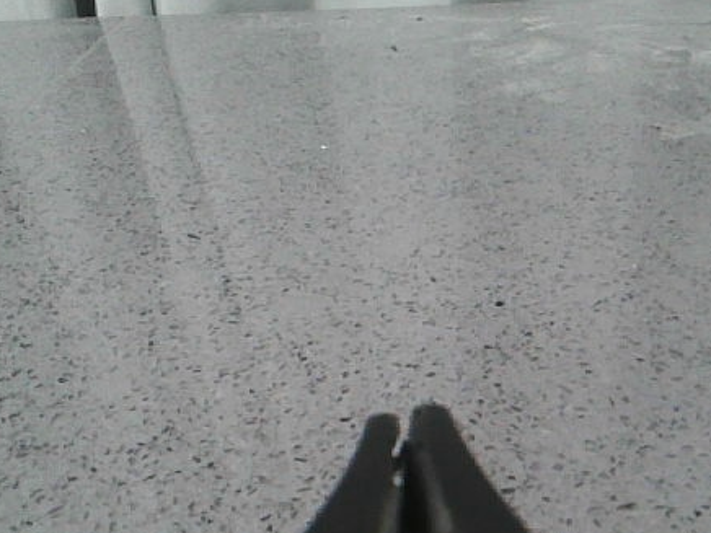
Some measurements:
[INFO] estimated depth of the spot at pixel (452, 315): 10.3 inches
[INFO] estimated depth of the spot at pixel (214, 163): 15.0 inches
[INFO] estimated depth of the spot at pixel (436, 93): 17.6 inches
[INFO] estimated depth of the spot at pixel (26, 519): 7.9 inches
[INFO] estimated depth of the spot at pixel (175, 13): 24.9 inches
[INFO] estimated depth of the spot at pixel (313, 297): 10.9 inches
